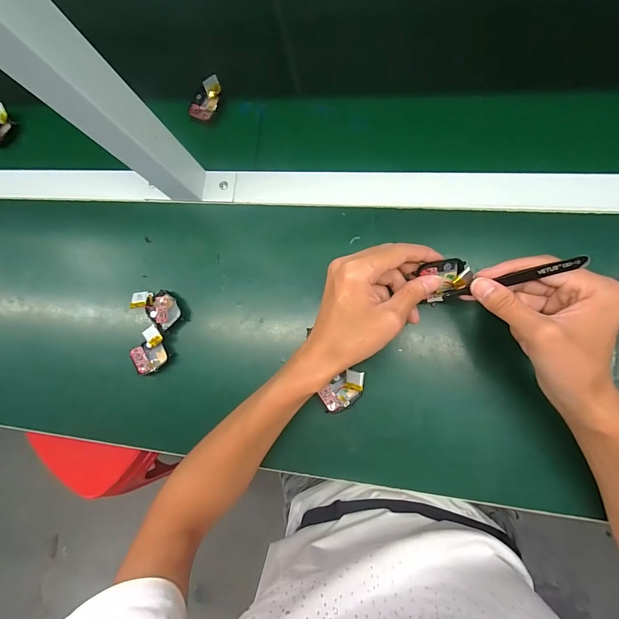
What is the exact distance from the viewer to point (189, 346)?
40.5 centimetres

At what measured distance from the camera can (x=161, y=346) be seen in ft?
1.301

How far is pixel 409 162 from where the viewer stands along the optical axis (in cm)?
63.7

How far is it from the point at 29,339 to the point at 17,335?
0.019m

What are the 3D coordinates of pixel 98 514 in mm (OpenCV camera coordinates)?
(-764, 742, 1221)

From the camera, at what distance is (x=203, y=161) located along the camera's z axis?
0.416m

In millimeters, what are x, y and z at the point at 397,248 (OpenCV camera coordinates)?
(73, -51, 282)

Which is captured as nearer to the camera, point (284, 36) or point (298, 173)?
point (298, 173)

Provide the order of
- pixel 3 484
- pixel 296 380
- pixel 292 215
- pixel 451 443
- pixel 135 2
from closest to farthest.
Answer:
pixel 296 380 < pixel 451 443 < pixel 292 215 < pixel 135 2 < pixel 3 484

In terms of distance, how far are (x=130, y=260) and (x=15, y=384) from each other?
215 mm

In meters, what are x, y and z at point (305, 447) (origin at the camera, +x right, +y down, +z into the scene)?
(-0.004, 0.147, 0.360)

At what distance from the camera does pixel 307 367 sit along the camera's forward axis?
0.291 m

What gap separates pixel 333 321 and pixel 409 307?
6.6 cm

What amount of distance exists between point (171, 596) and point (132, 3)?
760mm

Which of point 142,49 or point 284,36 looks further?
point 284,36

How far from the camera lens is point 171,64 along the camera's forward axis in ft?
2.007

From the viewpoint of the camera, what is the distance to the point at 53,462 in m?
0.698

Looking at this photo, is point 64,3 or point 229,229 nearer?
point 229,229

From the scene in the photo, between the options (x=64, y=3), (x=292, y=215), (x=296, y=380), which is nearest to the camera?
(x=296, y=380)

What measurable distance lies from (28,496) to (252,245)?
5.069 feet

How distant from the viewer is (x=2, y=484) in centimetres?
126.9

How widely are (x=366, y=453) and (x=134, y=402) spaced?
0.274 metres

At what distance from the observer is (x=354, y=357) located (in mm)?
281
